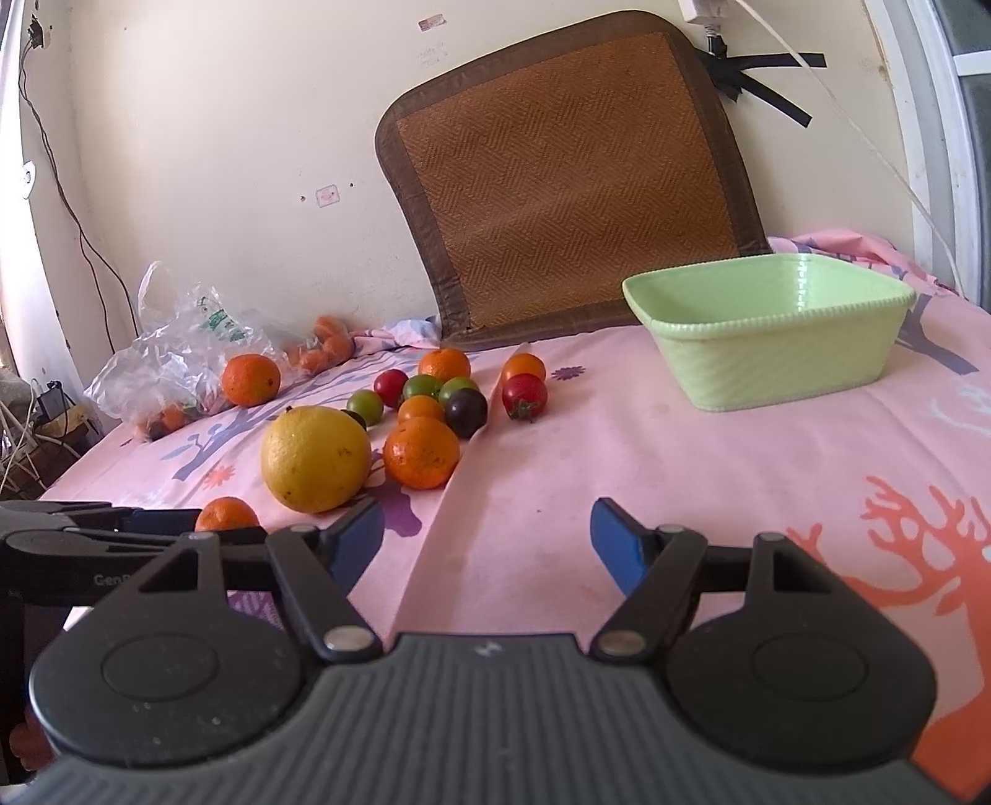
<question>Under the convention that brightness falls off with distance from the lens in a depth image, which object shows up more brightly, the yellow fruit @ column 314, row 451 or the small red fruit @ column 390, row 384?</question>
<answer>the yellow fruit</answer>
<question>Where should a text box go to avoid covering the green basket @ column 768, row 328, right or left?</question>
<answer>left</answer>
